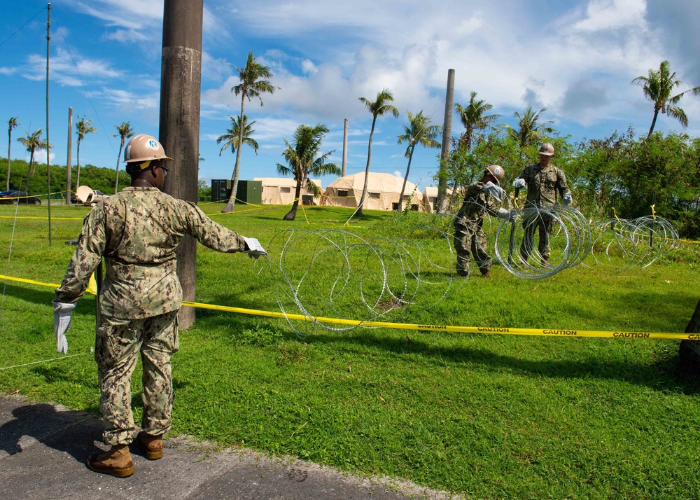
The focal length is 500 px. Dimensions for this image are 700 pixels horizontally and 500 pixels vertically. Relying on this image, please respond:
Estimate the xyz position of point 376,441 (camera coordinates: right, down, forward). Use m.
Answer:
(0.18, 1.34, 3.50)

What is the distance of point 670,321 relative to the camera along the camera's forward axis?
5.99 meters

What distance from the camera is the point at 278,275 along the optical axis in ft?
27.1

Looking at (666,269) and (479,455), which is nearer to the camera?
(479,455)

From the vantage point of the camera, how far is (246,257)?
30.5 ft

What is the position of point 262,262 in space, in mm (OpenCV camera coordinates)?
(-1512, 223, 8586)

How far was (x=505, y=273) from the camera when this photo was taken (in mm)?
8195

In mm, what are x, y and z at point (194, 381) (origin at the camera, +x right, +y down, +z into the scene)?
(-1387, 1174, 4465)

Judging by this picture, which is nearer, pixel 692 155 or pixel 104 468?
pixel 104 468

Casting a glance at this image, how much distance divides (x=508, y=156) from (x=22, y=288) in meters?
11.7

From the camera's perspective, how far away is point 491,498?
294cm

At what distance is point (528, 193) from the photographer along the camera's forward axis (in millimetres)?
8500

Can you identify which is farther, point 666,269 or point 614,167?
point 614,167

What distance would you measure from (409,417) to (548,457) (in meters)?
1.01

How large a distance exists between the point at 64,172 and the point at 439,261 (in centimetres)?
5944

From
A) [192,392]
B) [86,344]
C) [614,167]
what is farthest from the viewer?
[614,167]

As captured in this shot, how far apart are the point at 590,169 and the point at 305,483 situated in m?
14.9

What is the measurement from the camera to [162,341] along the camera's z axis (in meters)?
3.36

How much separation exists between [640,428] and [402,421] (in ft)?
5.77

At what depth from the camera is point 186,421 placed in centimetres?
381

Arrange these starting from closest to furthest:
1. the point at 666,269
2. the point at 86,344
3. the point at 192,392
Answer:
1. the point at 192,392
2. the point at 86,344
3. the point at 666,269

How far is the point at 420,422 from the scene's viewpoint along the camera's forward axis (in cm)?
376

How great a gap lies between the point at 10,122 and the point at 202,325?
60.3m
